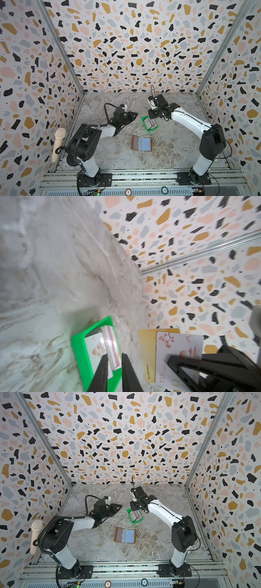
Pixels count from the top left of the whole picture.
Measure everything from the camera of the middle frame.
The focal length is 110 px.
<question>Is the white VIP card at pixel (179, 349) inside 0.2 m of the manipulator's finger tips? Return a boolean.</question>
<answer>True</answer>
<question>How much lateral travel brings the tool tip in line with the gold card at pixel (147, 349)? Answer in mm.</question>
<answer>50 to the right</answer>
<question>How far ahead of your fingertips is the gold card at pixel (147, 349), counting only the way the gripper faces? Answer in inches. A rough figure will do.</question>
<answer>2</answer>
